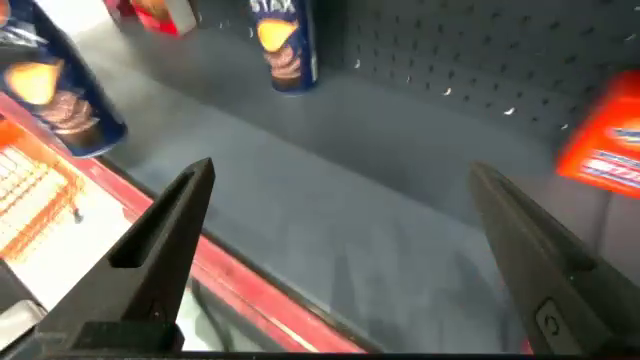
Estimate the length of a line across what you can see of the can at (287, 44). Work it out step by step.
Actual size ≈ 6.3 cm
Opposite edges: (263, 47), (314, 41)
Size in pixels = √((314 − 263)² + (47 − 41)²) = 51 px
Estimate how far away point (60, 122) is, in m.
0.319
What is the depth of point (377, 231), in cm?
32.3
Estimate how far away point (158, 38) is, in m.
0.580
